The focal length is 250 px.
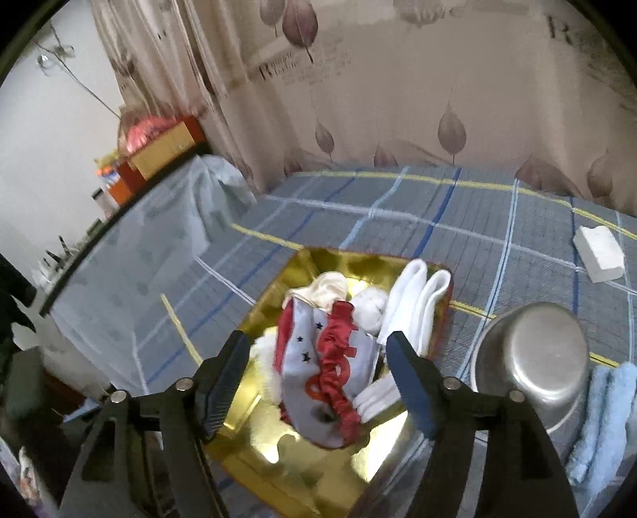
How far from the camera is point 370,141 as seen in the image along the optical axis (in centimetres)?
44.0

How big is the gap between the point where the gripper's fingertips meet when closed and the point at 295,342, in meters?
0.041

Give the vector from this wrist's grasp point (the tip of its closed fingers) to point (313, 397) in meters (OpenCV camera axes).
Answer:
(-0.004, 0.048, 0.020)

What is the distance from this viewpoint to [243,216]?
1.761 ft

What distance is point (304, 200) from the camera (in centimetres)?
47.5

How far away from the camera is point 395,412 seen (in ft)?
0.534

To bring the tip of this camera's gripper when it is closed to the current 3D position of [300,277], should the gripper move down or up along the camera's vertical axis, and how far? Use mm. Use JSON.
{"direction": "up", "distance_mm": 29}

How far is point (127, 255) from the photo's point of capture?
2.193ft

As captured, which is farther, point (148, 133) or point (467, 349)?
point (148, 133)

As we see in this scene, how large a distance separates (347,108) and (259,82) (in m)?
0.239

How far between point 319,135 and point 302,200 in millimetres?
177

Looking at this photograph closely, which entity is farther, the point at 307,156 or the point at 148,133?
the point at 148,133

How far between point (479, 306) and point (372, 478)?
0.184 m

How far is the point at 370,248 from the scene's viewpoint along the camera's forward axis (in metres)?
0.313

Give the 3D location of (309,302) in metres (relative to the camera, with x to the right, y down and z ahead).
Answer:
(-0.008, 0.032, 0.247)

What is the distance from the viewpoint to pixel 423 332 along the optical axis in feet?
0.540

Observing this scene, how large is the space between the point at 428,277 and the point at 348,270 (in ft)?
0.312

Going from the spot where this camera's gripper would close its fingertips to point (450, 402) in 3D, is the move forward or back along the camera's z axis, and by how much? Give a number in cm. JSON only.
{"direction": "back", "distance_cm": 6.7}

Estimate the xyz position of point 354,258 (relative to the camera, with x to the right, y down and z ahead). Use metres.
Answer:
(0.038, -0.012, 0.249)

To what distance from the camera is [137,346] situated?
34.8 centimetres

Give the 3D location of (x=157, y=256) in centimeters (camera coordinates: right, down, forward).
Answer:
(-57.7, -4.9, 75.2)

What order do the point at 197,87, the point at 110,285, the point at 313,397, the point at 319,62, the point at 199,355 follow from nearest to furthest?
1. the point at 313,397
2. the point at 199,355
3. the point at 319,62
4. the point at 197,87
5. the point at 110,285

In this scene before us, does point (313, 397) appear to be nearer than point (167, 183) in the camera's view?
Yes

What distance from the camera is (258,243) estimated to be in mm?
428

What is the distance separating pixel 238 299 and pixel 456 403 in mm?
321

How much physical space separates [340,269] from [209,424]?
0.226 metres

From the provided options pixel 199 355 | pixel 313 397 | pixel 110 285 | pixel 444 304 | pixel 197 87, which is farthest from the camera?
pixel 110 285
